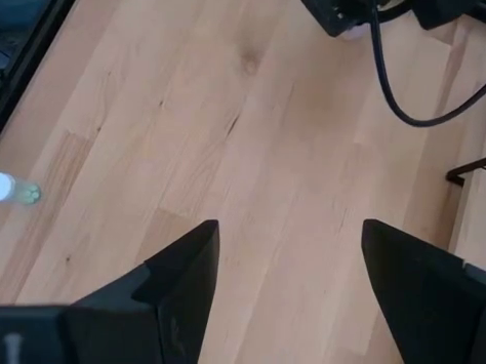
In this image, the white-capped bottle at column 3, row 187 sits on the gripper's left.
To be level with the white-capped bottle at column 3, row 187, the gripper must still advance 0.181 metres.
